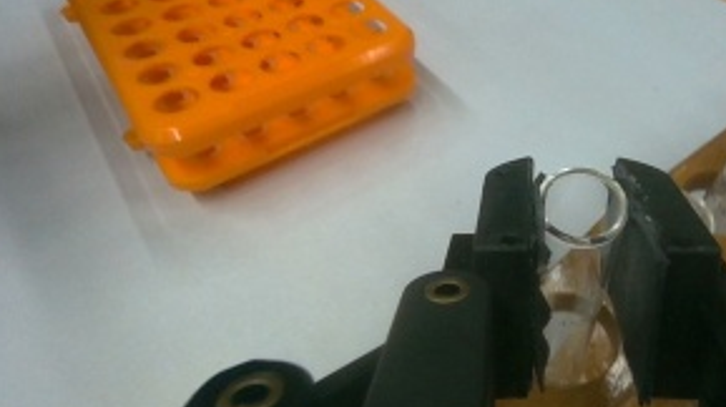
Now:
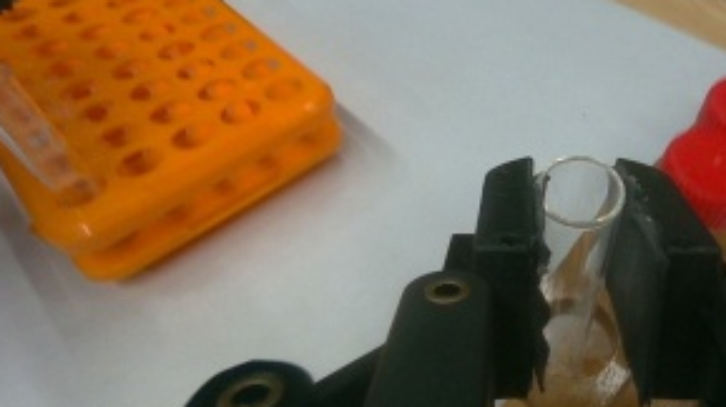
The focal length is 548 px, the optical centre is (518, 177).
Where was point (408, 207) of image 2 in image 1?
[474, 157]
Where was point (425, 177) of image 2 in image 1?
[493, 131]
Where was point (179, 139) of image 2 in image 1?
[265, 64]
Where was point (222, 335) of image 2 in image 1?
[288, 255]
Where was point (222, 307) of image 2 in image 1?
[289, 230]
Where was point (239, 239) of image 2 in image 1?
[310, 170]
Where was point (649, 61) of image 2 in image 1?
[725, 44]
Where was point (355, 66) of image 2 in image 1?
[431, 23]
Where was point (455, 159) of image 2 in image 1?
[524, 118]
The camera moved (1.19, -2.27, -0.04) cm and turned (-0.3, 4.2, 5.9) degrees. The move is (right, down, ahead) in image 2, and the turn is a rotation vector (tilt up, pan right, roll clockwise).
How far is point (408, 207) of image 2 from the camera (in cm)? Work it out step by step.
In image 1: (474, 157)
Lens distortion: small
Without the rotation = (474, 157) rotated by (0.3, -4.2, -5.9) degrees = (431, 161)
Disparity in y = 161 - 207 = -46 px
Pixels from centre = 161 - 177 = -16 px
Depth = (focal length · move down - pixels from centre · move ahead) / disparity = (548 · (-2.27) - (-16) · (-0.04)) / (-46) = (-1243.96 - 0.64) / (-46) = -1244.6 / (-46) = 27.1 cm
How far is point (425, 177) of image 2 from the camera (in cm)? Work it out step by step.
In image 1: (493, 131)
Lens distortion: small
Without the rotation = (493, 131) rotated by (0.3, -4.2, -5.9) degrees = (448, 133)
Disparity in y = 133 - 177 = -44 px
Pixels from centre = 133 - 177 = -44 px
Depth = (focal length · move down - pixels from centre · move ahead) / disparity = (548 · (-2.27) - (-44) · (-0.04)) / (-44) = (-1243.96 - 1.76) / (-44) = -1245.72 / (-44) = 28.3 cm
